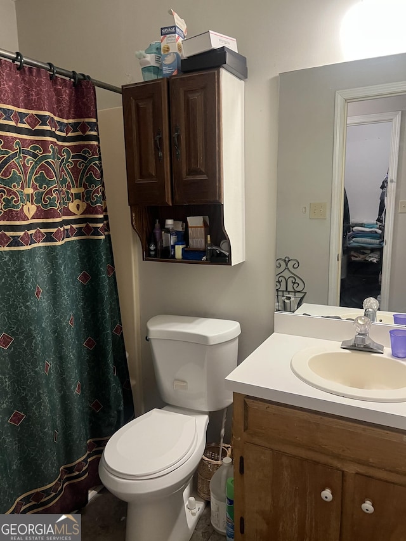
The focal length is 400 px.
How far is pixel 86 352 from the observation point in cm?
188

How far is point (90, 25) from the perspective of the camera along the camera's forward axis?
2.03 metres

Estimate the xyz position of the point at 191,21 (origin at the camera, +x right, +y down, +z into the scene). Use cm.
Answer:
(-5, -110, 177)

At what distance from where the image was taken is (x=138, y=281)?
2135mm

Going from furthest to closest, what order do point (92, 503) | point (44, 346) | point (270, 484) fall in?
point (92, 503), point (44, 346), point (270, 484)

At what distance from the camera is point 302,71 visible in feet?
5.19

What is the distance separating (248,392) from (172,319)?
69cm

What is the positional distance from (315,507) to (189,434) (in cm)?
55

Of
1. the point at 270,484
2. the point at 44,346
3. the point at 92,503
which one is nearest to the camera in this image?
the point at 270,484

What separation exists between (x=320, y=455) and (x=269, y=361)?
1.17ft

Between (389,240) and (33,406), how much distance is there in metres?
1.53

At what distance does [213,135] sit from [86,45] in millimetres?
1025

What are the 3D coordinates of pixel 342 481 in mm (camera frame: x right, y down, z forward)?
(424, 642, 1218)

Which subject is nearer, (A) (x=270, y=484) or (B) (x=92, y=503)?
(A) (x=270, y=484)

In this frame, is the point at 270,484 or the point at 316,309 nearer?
the point at 270,484

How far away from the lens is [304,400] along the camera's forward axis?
121 centimetres

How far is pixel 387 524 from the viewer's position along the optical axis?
3.82 feet

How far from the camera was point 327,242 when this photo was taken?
1.65 m

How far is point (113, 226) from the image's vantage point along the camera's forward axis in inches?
82.6

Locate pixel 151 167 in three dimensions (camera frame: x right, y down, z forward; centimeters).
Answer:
(-22, -44, 171)

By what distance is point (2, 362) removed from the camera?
4.87 feet

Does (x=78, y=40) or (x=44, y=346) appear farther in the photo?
(x=78, y=40)

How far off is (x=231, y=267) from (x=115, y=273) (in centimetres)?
58
